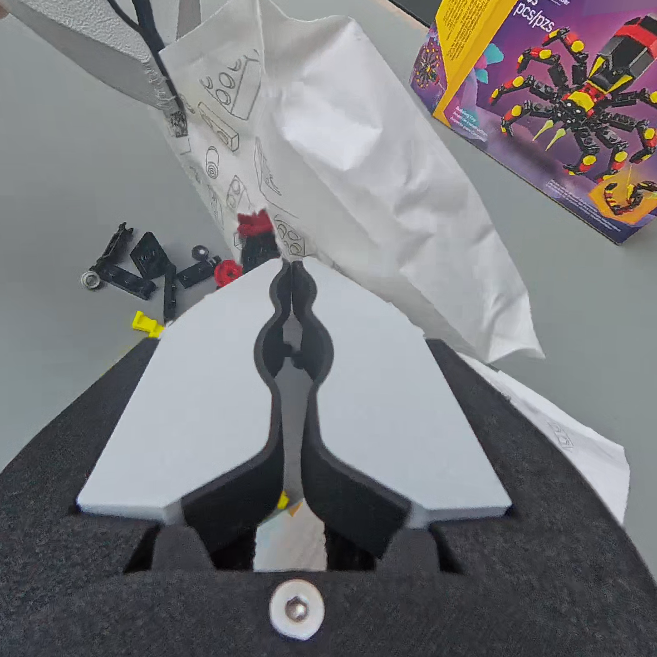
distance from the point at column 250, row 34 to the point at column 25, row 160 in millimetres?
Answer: 180
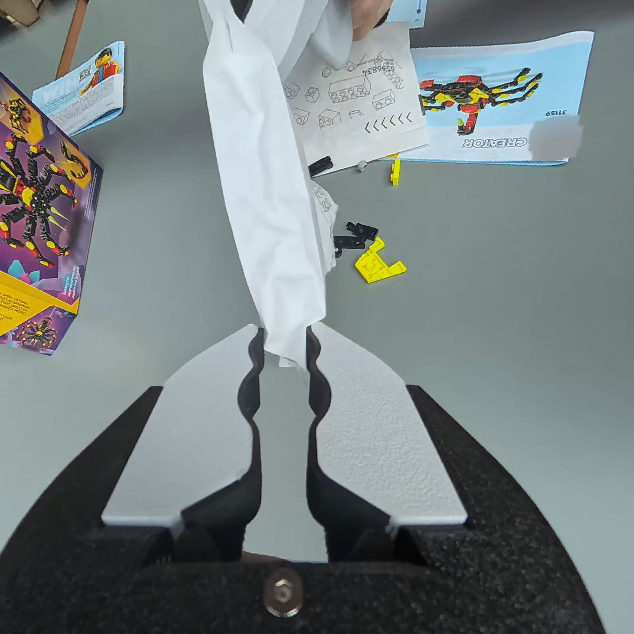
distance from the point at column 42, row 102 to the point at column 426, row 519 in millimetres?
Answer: 572
